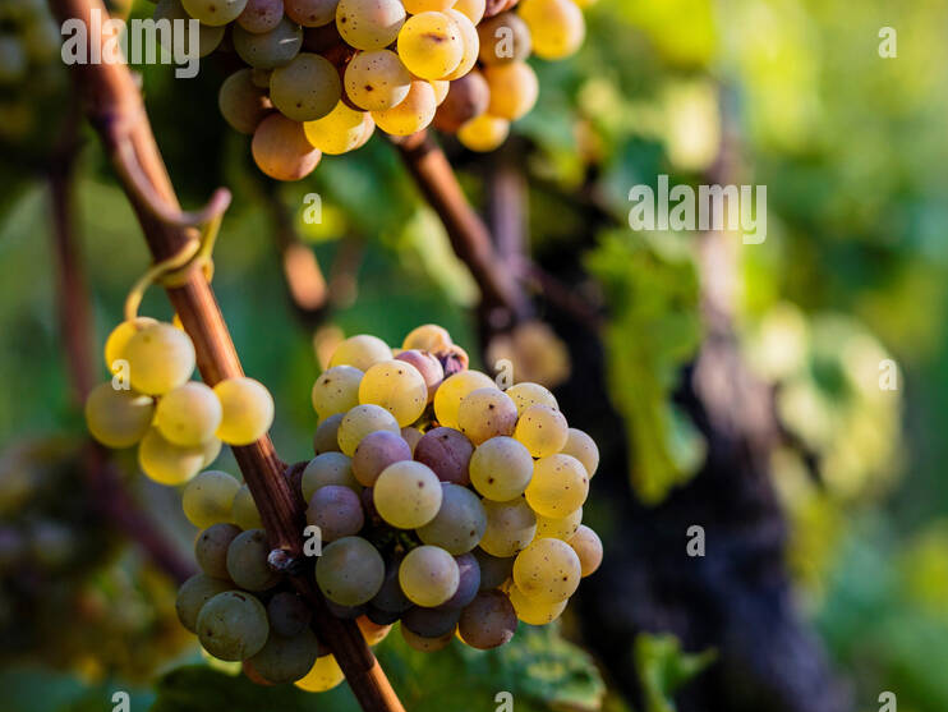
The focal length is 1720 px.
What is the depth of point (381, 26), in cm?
34.0
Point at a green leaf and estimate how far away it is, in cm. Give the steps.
Position in the image: (648, 354)
Edge pixels: (635, 235), (665, 495)
Apparent span = √((665 − 635)² + (495 − 235)²) = 262 px
True span ≈ 8.4 cm
Depth = focal length × true span / apparent span = 1720 × 8.4 / 262 = 55.1 cm
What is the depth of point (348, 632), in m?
0.344
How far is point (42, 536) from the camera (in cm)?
50.5
